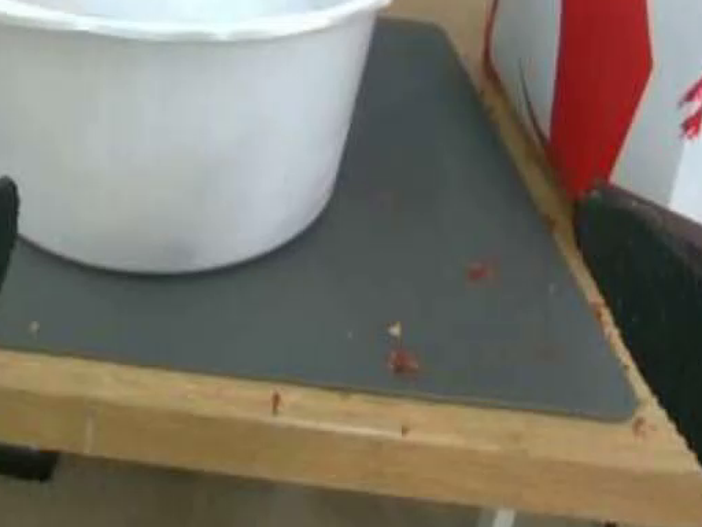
- Given the white round bowl at (155, 72) and point (210, 320), return the one farther from the camera. Tell me briefly.
- Point (210, 320), I'd say.
- is point (294, 464) behind point (527, 24) depth-wise
- no
- What distance separates point (364, 181) from the camera? Answer in a sentence.
- It's 383 millimeters away.
- Is the camera more than 900 millimeters away from point (11, 508)?
- yes
- Quick one: depth of point (421, 293)? Tell me briefly.
- Looks like 316 millimeters.
- What distance is point (475, 59) from the camera at? Tell me briefly.
- Roughly 566 millimeters.
